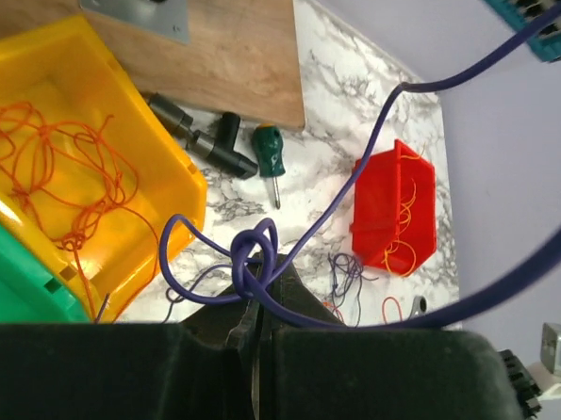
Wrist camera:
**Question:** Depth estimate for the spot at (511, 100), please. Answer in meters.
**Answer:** 0.78m.

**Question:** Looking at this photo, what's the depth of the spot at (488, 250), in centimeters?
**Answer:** 78cm.

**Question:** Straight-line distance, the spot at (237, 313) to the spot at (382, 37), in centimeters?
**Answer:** 71cm.

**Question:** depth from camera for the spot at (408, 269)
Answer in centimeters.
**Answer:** 56cm.

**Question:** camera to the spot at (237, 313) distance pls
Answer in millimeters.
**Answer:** 84mm.

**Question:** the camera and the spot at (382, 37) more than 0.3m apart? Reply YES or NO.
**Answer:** YES.

